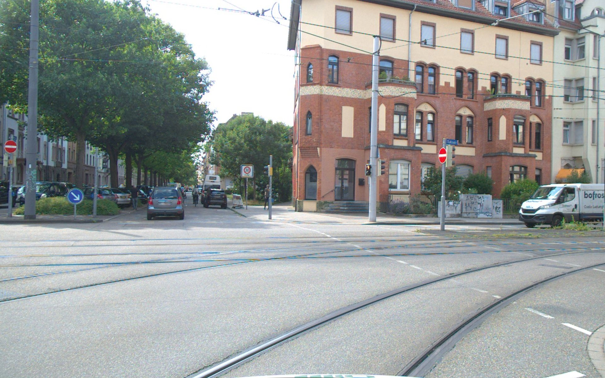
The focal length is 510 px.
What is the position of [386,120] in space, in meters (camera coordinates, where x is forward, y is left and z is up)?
(34.38, -5.33, 4.21)

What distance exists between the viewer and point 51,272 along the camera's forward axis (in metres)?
8.96

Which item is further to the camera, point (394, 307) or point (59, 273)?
point (59, 273)

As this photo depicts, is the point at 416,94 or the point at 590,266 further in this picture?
the point at 416,94

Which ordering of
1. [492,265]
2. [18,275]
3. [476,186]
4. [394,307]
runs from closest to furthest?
[394,307], [18,275], [492,265], [476,186]

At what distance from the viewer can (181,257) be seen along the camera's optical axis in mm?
11318

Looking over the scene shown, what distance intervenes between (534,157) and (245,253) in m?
33.5

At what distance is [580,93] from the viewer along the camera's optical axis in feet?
145

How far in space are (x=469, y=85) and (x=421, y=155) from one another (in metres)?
8.45

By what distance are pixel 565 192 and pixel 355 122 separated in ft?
47.0

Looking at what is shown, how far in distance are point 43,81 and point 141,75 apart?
190 inches

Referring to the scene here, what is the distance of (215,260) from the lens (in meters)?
10.7

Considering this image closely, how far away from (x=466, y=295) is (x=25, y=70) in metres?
24.2

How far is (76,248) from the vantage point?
12.5 m

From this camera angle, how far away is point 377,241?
15.5m

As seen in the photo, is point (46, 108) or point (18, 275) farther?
point (46, 108)

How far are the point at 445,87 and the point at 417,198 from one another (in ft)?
39.0

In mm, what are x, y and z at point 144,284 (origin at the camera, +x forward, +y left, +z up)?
(7980, 2550, -1471)

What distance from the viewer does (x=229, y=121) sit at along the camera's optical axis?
66.5 metres

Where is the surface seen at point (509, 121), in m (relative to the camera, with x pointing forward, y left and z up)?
(38.49, -15.26, 4.62)

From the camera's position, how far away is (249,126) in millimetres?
55647

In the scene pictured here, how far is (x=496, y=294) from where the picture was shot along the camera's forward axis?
7620 millimetres

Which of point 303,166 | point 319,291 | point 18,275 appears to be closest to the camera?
point 319,291
